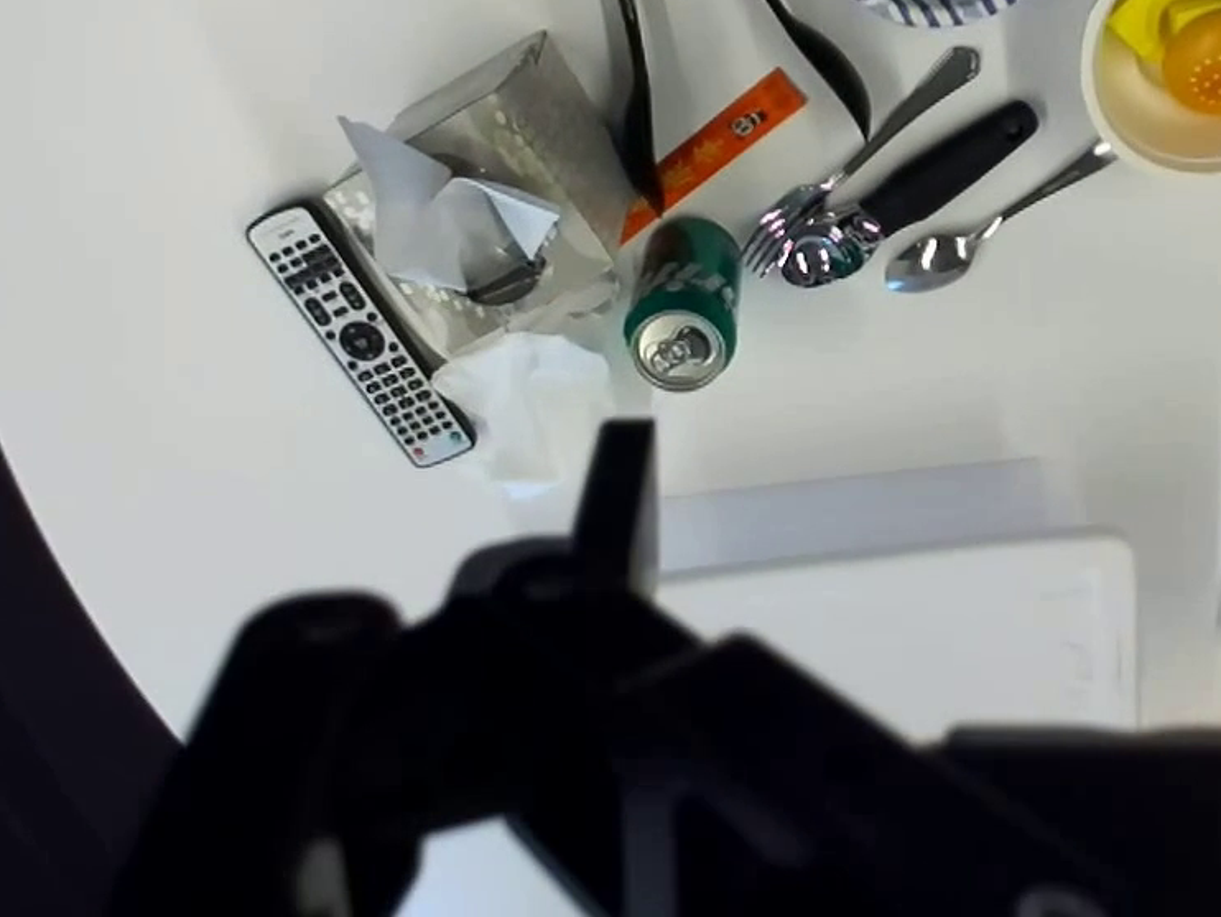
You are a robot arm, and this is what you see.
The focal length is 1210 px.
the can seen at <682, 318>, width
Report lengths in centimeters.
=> About 6.2 cm
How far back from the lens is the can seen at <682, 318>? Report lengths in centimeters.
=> About 67.6 cm
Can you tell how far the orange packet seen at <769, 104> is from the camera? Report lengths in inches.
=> About 29.2 in
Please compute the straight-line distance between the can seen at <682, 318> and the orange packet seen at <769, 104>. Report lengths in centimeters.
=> About 15.5 cm
